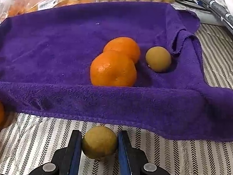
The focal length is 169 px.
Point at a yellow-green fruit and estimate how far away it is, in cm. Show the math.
Location: (100, 142)
Edge pixels: (100, 125), (100, 159)
Span in pixels = 159 - 125 = 34 px
Real span: about 2.4 cm
Depth = focal length * real span / span in pixels = 169 * 2.4 / 34 = 11.9 cm
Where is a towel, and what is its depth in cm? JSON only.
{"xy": [69, 37], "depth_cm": 25.6}
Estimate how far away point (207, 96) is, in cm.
10.8
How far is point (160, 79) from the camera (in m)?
0.16
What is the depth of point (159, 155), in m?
0.12
